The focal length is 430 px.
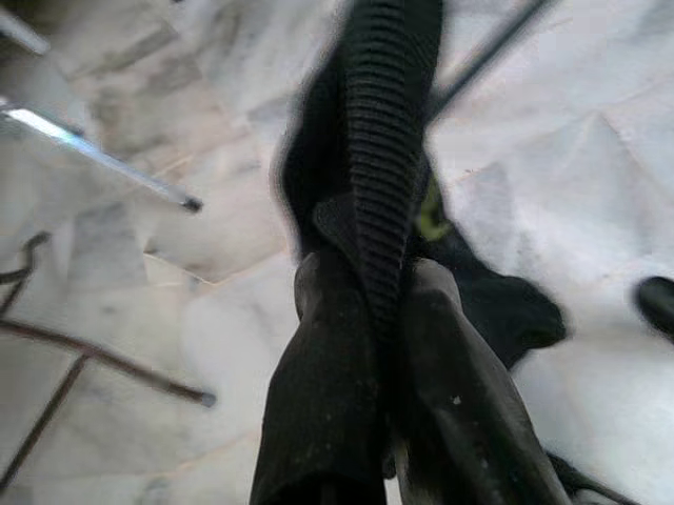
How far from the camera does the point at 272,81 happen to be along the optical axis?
92.5 cm

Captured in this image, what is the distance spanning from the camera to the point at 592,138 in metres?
0.701

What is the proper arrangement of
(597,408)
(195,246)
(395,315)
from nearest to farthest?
1. (395,315)
2. (597,408)
3. (195,246)

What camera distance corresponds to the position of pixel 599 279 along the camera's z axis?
64.4 centimetres

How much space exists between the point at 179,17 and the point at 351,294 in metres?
1.235

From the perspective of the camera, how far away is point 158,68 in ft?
3.436

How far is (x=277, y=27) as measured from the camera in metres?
0.956

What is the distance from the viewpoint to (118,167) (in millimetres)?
808

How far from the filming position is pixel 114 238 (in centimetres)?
95.9

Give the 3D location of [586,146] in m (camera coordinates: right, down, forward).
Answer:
(0.410, -0.176, 0.701)

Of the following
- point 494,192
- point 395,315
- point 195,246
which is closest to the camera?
point 395,315

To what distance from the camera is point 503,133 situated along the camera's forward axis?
74.9cm

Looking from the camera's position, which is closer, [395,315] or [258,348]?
[395,315]

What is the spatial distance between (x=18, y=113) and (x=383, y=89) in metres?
0.845

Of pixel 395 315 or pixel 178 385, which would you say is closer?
pixel 395 315

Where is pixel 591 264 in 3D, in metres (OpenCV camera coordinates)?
(0.390, 0.018, 0.654)

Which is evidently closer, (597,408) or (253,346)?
(597,408)

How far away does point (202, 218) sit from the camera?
90.1 centimetres

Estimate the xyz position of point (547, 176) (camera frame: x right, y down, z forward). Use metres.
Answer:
(0.348, -0.128, 0.708)

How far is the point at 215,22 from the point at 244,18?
8.2 centimetres

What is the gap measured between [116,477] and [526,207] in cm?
91.2

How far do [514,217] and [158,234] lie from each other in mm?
718

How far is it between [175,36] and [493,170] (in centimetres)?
84.6
